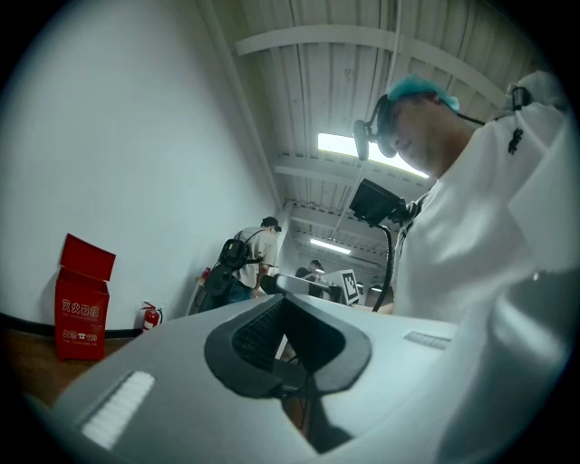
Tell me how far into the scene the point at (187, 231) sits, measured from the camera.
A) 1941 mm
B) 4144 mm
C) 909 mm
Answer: C
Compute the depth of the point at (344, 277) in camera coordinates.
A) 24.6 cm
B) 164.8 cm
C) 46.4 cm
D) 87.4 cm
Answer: A
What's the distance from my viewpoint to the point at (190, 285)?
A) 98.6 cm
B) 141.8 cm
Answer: A
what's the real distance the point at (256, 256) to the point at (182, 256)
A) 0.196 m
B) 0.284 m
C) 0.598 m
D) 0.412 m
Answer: C
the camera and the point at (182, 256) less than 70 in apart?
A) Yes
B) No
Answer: A
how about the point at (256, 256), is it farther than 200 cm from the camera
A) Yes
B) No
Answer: B
